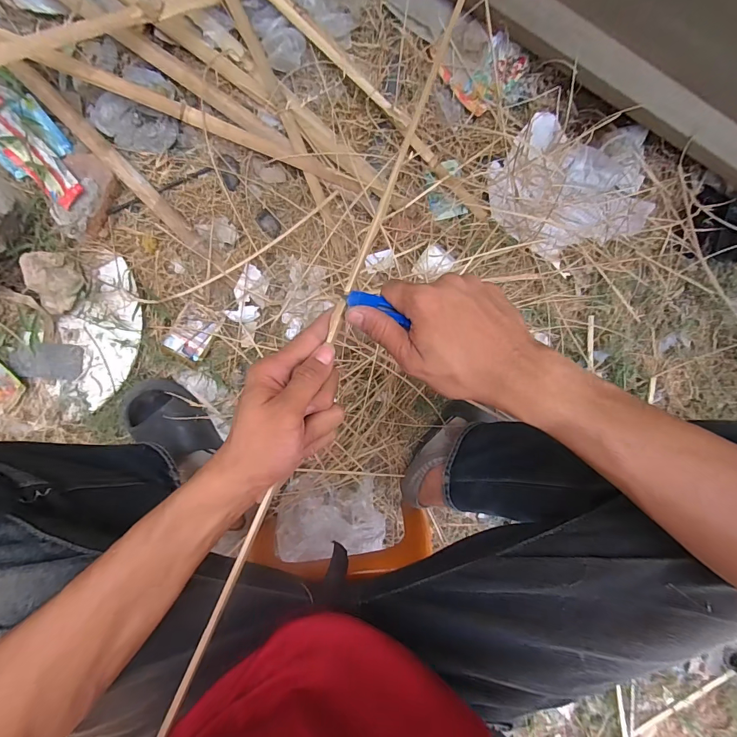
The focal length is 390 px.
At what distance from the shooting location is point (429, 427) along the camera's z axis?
738 mm

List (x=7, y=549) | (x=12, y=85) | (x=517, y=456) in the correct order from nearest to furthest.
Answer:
(x=7, y=549), (x=517, y=456), (x=12, y=85)

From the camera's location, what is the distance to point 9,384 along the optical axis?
64.2 cm

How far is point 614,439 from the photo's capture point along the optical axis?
255mm

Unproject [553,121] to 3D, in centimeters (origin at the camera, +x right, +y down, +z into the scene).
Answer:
(32.1, -42.9, 68.0)

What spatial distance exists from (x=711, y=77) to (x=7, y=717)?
117.1 centimetres

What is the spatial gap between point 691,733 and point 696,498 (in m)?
0.975

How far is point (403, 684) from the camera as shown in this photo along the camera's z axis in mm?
306

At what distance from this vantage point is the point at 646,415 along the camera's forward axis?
261 millimetres

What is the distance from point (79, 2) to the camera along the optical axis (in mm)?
572

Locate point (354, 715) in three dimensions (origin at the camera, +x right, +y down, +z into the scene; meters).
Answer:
(-0.010, 0.263, 0.296)

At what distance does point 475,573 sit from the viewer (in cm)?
39.0

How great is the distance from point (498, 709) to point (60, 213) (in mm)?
861

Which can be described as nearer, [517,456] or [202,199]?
[517,456]

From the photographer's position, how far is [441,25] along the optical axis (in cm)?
63.0

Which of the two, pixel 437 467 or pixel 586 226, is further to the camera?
pixel 586 226

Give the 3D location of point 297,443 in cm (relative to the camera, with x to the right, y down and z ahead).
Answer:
(-5.0, 5.3, 27.7)

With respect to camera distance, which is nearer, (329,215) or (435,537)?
(329,215)

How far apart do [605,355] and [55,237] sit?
0.936 metres

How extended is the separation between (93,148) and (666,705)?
4.754 feet

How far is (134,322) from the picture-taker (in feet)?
2.163

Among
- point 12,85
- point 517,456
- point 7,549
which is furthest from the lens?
point 12,85

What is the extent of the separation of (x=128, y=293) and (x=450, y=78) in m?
0.655
